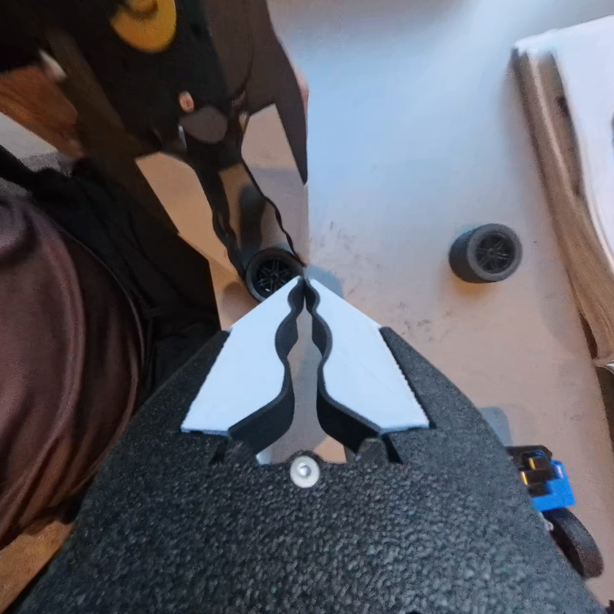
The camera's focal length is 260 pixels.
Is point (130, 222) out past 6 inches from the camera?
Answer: Yes.
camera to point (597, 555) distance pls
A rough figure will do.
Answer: 6 inches.
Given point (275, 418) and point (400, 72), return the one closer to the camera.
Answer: Point (275, 418).
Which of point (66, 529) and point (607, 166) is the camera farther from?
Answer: Point (66, 529).
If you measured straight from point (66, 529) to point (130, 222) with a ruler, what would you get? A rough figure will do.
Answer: 46 inches.
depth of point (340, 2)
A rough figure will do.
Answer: 8 inches.
